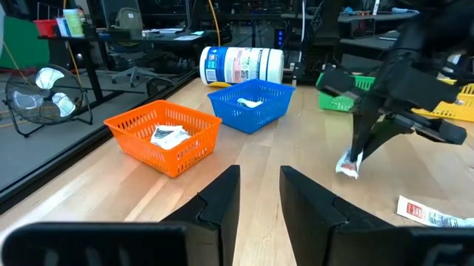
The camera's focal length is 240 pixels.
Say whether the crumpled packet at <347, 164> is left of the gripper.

no

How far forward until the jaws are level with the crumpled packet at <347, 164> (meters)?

Looks like 0.202 meters.

